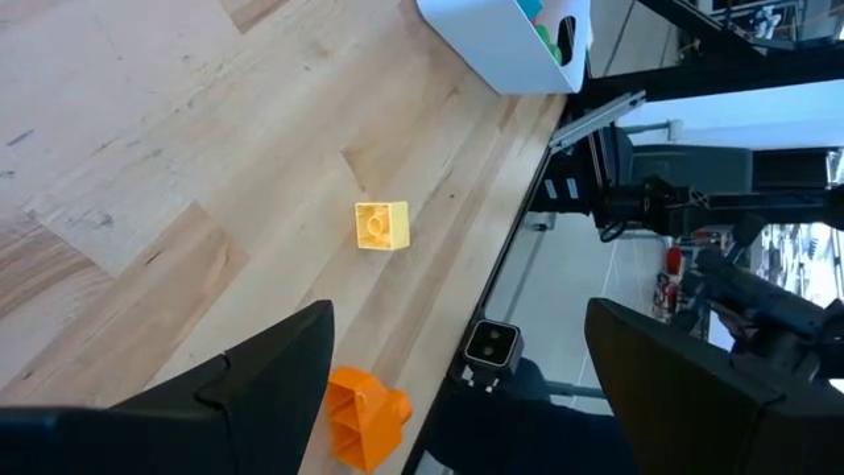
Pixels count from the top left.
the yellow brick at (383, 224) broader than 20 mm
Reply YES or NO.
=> YES
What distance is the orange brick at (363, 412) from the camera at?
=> I'd say 0.271 m.
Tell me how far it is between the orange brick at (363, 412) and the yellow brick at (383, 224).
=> It comes to 0.122 m.
